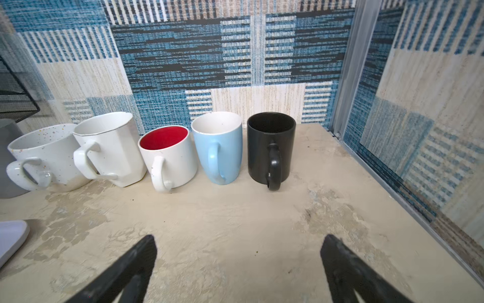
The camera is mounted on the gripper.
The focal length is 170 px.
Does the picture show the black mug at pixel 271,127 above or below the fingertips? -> above
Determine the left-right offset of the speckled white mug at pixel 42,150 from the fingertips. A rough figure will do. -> 12 in left
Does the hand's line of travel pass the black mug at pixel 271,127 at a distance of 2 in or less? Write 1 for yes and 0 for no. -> 0
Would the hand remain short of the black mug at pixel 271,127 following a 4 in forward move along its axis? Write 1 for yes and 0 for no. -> 1
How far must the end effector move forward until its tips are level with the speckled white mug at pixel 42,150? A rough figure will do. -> about 7 in
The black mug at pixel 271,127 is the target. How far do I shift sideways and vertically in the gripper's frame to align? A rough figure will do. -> 3 in right / 1 in down
